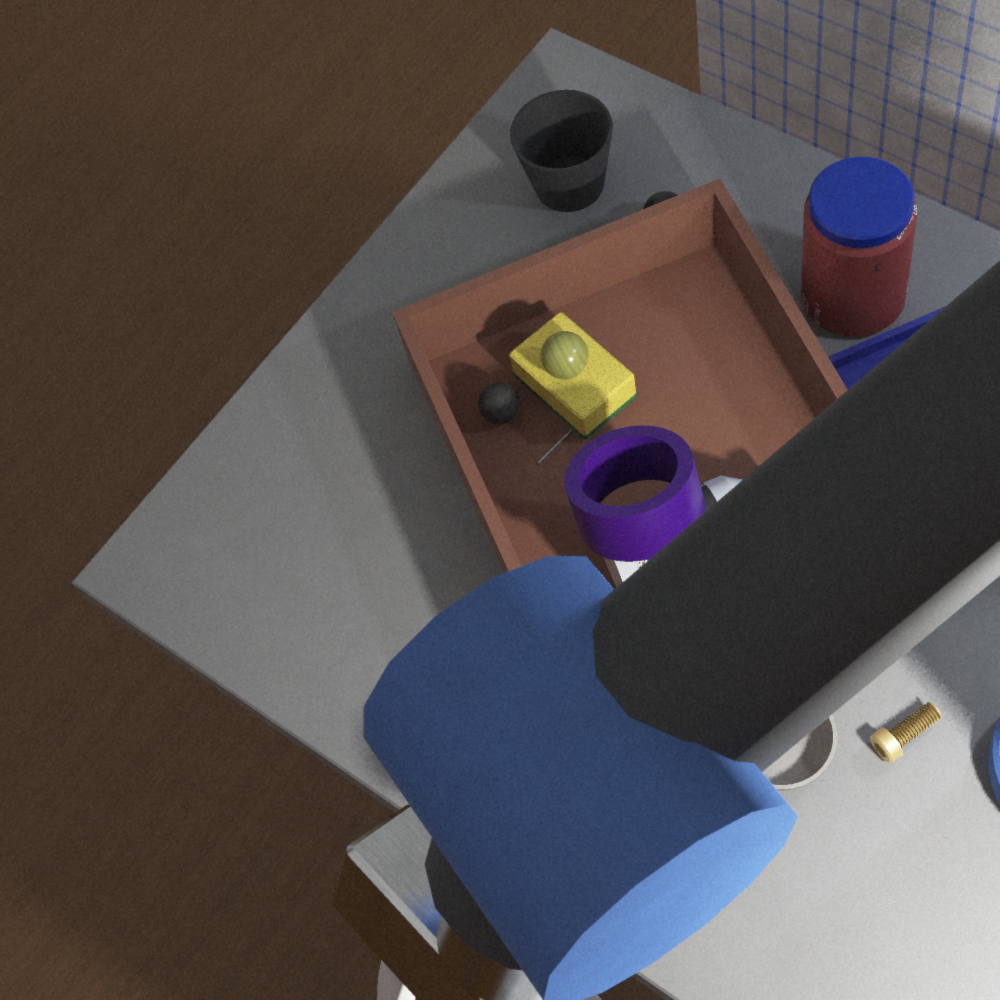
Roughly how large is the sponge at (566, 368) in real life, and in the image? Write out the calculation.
True size ≈ 9.8 cm
Edge pixels: (530, 336), (615, 413)
Size in pixels = √((615 − 530)² + (413 − 336)²) = 115 px
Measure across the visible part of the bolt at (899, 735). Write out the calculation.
True size ≈ 5.7 cm
Edge pixels: (877, 752), (936, 708)
Size in pixels = √((936 − 877)² + (752 − 708)²) = 74 px
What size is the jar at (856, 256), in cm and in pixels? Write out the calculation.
True size ≈ 15.5 cm
Edge pixels: (850, 336), (864, 157)
Size in pixels = √((864 − 850)² + (336 − 157)²) = 180 px
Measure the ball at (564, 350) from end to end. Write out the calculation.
True size ≈ 3.9 cm
Edge pixels: (564, 331), (564, 379)
Size in pixels = 379 − 331 = 48 px
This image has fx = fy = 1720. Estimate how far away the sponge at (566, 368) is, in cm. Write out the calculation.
Depth = focal length × true size ÷ size in pixels = 1720 × 9.8 ÷ 115 = 146.6 cm
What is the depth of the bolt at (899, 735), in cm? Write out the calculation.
Depth = focal length × true size ÷ size in pixels = 1720 × 5.7 ÷ 74 = 132.5 cm
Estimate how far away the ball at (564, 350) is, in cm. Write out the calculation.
Depth = focal length × true size ÷ size in pixels = 1720 × 3.9 ÷ 48 = 139.8 cm
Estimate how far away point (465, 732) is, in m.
0.585
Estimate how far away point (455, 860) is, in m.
0.603
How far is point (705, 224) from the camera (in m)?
1.480
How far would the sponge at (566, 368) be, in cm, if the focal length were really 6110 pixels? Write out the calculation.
Depth = focal length × true size ÷ size in pixels = 6110 × 9.8 ÷ 115 = 520.7 cm
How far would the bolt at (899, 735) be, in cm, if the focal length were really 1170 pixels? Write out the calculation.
Depth = focal length × true size ÷ size in pixels = 1170 × 5.7 ÷ 74 = 90.1 cm
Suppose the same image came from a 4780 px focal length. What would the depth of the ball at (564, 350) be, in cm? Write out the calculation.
Depth = focal length × true size ÷ size in pixels = 4780 × 3.9 ÷ 48 = 388.4 cm
